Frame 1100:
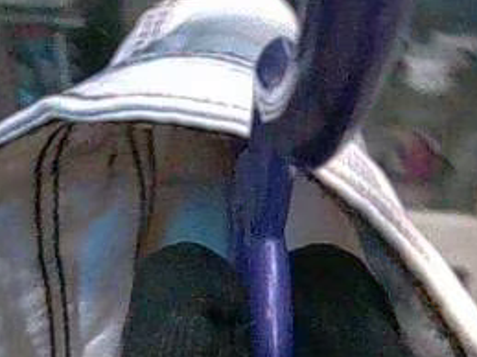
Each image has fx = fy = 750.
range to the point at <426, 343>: 8.5 cm
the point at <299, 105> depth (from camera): 6.2 cm
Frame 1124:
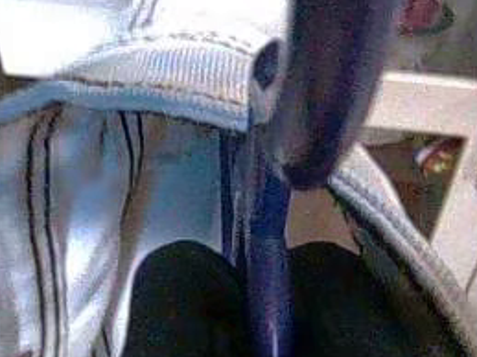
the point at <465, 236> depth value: 83.2 cm
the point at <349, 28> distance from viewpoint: 6.6 cm
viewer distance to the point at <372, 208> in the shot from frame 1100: 8.4 cm
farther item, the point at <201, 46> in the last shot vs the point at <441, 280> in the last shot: the point at <201, 46> in the last shot
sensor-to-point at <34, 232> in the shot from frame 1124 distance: 11.5 cm
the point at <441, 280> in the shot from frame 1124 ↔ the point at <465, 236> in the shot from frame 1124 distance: 78.2 cm
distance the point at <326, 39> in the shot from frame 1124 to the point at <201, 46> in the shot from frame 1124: 5.0 cm
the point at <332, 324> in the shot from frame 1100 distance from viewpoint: 7.0 cm
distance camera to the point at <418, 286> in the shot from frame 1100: 8.6 cm
